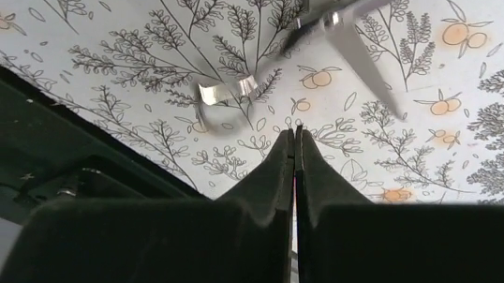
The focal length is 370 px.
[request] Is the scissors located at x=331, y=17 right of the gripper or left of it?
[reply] right
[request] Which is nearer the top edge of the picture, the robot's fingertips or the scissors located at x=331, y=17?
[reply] the scissors located at x=331, y=17
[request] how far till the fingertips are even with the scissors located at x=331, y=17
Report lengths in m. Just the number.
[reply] 0.033
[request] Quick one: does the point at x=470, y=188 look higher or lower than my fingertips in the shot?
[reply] lower
